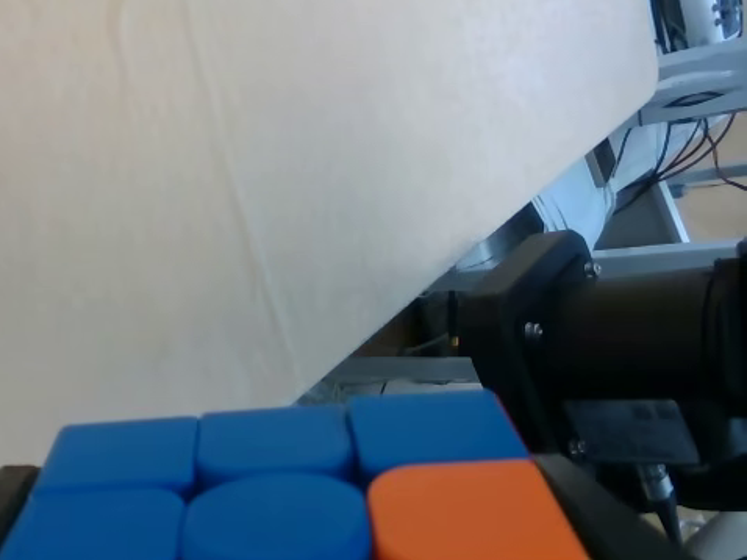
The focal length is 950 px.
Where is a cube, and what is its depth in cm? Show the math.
Location: (278, 543)
Opposite edges: (183, 531), (367, 519)
Apparent size = sqrt((367 - 183)^2 + (531 - 519)^2) = 184 px
Actual size: about 1.7 cm
Distance from the camera = focal length * actual size / apparent size = 950 * 1.7 / 184 = 8.8 cm
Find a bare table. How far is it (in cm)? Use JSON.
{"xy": [139, 166], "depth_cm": 40.9}
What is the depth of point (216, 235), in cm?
43.6
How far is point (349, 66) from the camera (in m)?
0.503
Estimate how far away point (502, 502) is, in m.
0.090
